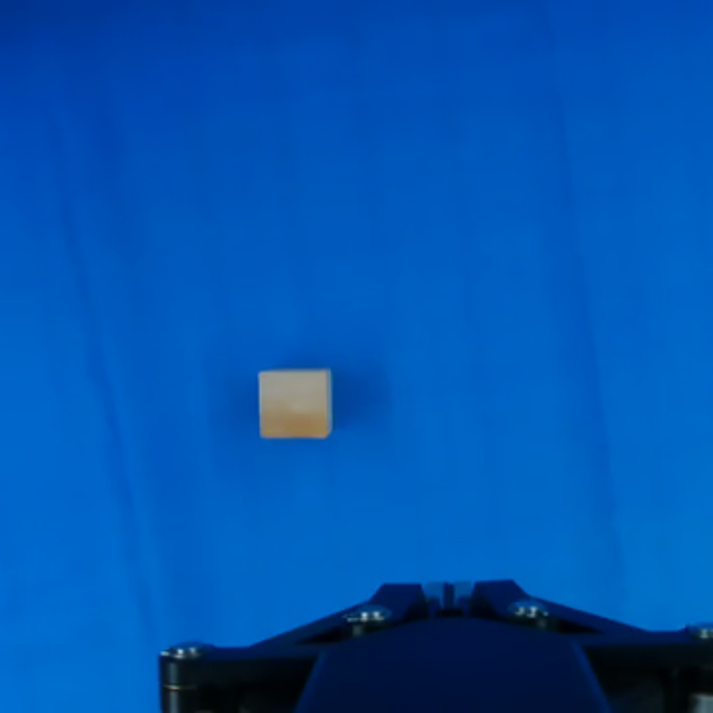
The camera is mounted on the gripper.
Looking at this photo, what's the depth of the cube?
a: 0.675 metres b: 0.411 metres c: 0.250 metres

b: 0.411 metres

Does a 0.06 metres opening suffice to grasp the cube across its width?
a: Yes b: No

a: Yes

